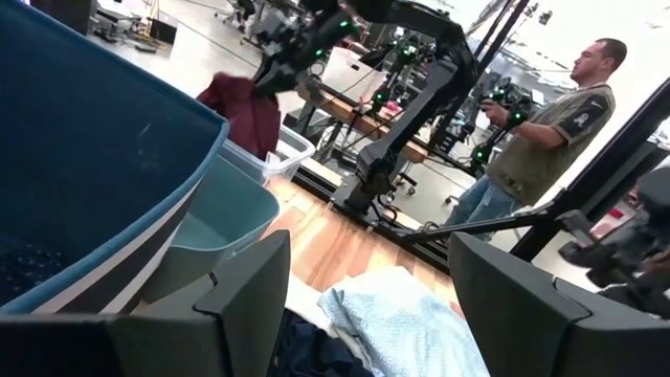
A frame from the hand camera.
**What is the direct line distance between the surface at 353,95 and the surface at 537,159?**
125.2 cm.

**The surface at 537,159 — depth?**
211.8 cm.

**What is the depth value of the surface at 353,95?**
230.9 cm.

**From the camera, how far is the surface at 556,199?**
74.3 cm.

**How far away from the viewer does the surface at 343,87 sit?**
231.5 cm.

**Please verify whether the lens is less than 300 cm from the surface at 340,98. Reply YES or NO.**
YES.

